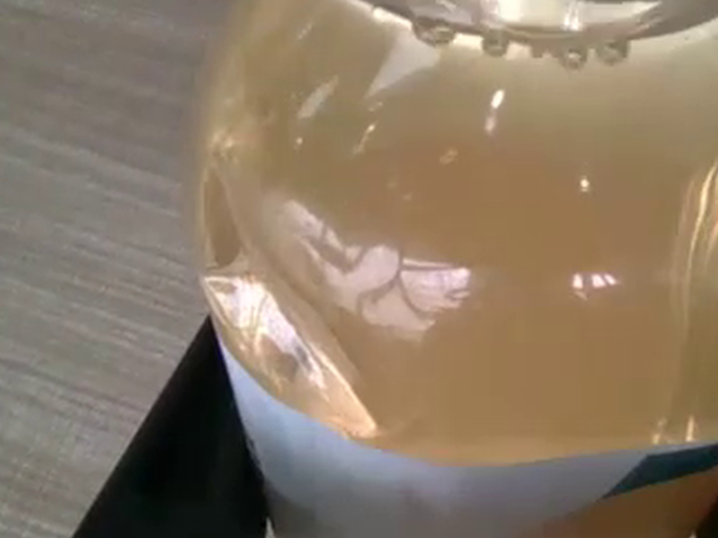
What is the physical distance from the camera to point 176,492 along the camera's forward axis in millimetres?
82

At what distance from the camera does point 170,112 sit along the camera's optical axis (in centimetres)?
23.3

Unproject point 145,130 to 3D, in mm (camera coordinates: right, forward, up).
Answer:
(-66, 231, 42)

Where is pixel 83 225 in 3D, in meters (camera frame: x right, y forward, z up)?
(-0.081, 0.219, 0.012)

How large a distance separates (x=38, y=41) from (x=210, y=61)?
61 mm

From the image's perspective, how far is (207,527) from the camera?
0.08m

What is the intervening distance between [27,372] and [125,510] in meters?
0.14

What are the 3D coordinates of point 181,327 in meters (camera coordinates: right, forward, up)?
(-0.048, 0.201, -0.016)

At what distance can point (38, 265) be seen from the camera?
0.21 metres

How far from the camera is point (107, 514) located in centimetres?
7.8

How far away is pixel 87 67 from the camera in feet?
0.80

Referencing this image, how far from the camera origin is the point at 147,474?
0.08m

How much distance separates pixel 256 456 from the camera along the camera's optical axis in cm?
8.6

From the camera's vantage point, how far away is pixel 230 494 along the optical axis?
82 millimetres
